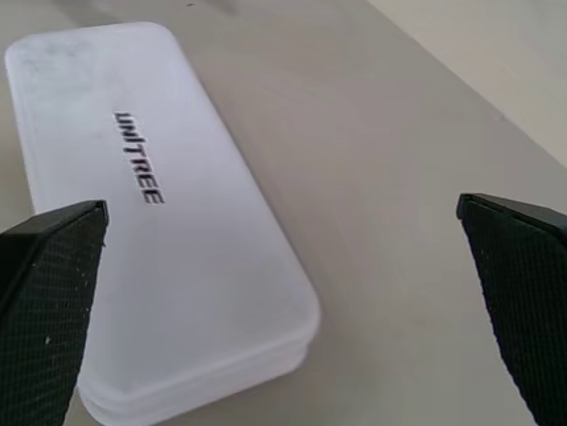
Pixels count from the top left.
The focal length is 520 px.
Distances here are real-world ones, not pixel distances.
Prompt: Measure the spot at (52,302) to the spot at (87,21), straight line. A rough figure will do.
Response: Around 0.27 metres.

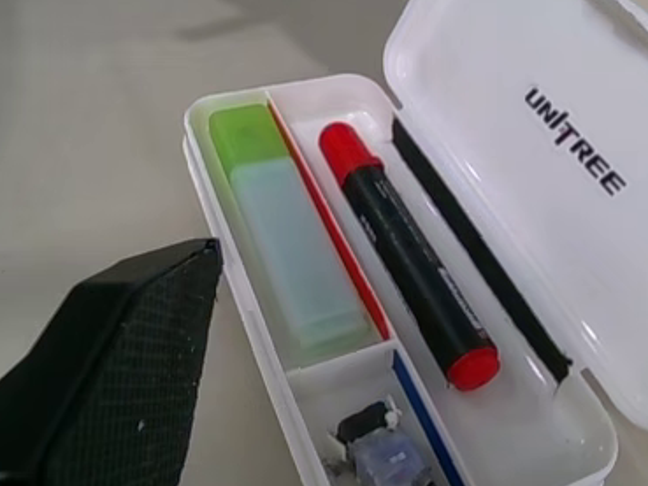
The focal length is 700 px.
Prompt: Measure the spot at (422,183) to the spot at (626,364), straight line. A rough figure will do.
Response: Around 0.11 metres.

